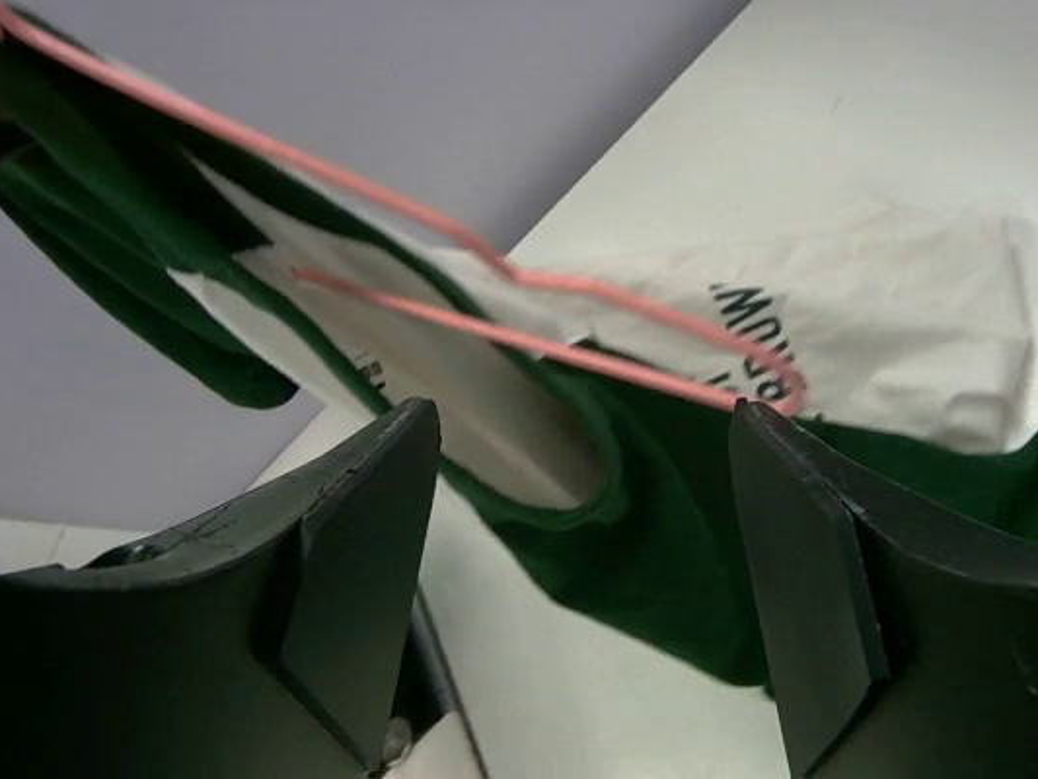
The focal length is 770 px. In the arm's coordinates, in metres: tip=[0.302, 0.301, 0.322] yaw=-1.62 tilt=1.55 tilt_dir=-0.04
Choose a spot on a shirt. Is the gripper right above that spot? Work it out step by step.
Shirt: at (881, 312)
Going straight down, the gripper lands at: (974, 720)
Offset right in the picture ≈ 0.016 m (measured in the arm's xy plane; from this camera angle, the point appears left of the landing spot)
Offset up in the picture ≈ 0.231 m
Picture right, in the arm's axes = (cos(yaw), sin(yaw)) = (cos(-1.62), sin(-1.62)) = (-0.049, -0.999)
Picture up, in the arm's axes = (-sin(yaw), cos(yaw)) = (0.999, -0.049)
Move = offset right · picture right + offset up · picture up = 0.016 · (-0.049, -0.999) + 0.231 · (0.999, -0.049) = (0.230, -0.027) m
Target = tip + move = (0.302, 0.301) + (0.230, -0.027) = (0.532, 0.274) m
Length of the move = √(0.230² + (-0.027)²) = 0.232 m
Lined up (within 0.02 m)? 0.232 ≥ 0.02, so no
